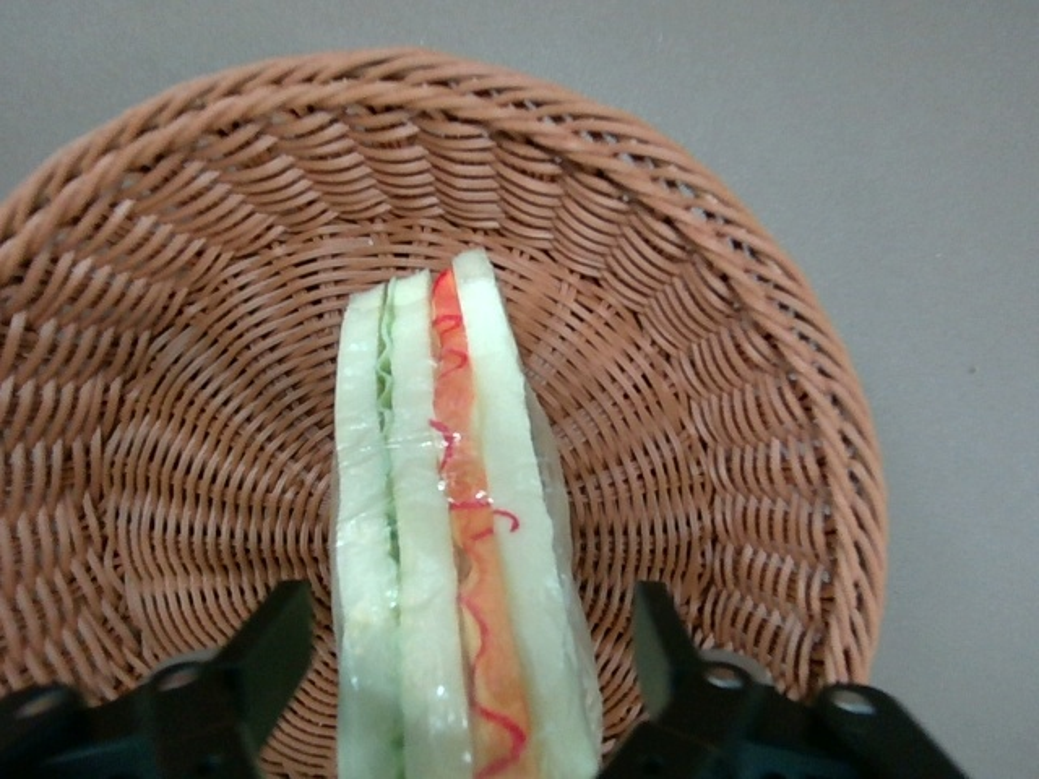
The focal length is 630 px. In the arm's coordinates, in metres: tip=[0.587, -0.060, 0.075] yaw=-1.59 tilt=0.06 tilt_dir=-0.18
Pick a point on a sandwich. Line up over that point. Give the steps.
Sandwich: pixel (447, 536)
Where the gripper would land: (477, 599)
Offset right in the picture ≈ -0.004 m
Offset up in the picture ≈ 0.025 m
Picture right, in the arm's axes = (cos(yaw), sin(yaw)) = (cos(-1.59), sin(-1.59)) = (-0.019, -1.000)
Picture up, in the arm's axes = (-sin(yaw), cos(yaw)) = (1.000, -0.019)
Move = offset right × picture right + offset up × picture up = -0.004 × (-0.019, -1.000) + 0.025 × (1.000, -0.019) = (0.025, 0.004) m
Target = tip + move = (0.587, -0.060) + (0.025, 0.004) = (0.612, -0.056) m
Length of the move = √(0.025² + 0.004²) = 0.025 m
Already lined up (within 0.02 m)? 0.025 ≥ 0.02, so no
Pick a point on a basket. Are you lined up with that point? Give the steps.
Basket: pixel (713, 325)
Where the gripper would land: (477, 599)
Offset right in the picture ≈ 0.071 m
Offset up in the picture ≈ 0.070 m
Picture right, in the arm's axes = (cos(yaw), sin(yaw)) = (cos(-1.59), sin(-1.59)) = (-0.019, -1.000)
Picture up, in the arm's axes = (-sin(yaw), cos(yaw)) = (1.000, -0.019)
Move = offset right × picture right + offset up × picture up = 0.071 × (-0.019, -1.000) + 0.070 × (1.000, -0.019) = (0.069, -0.072) m
Target = tip + move = (0.587, -0.060) + (0.069, -0.072) = (0.656, -0.132) m
Length of the move = √(0.069² + (-0.072)²) = 0.100 m
Lined up (within 0.02 m)? 0.100 ≥ 0.02, so no
